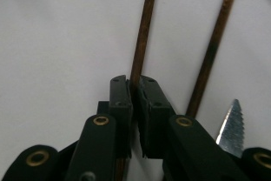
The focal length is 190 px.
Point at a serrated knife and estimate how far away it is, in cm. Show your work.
Position in the image: (231, 124)
Opposite edges: (220, 128), (243, 128)
Apparent size = 243 - 220 = 23 px
Actual size ≈ 1.2 cm
Depth = focal length · actual size / apparent size = 190 · 1.2 / 23 = 9.9 cm
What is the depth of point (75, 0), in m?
0.143
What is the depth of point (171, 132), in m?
0.062
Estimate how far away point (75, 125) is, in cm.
11.0
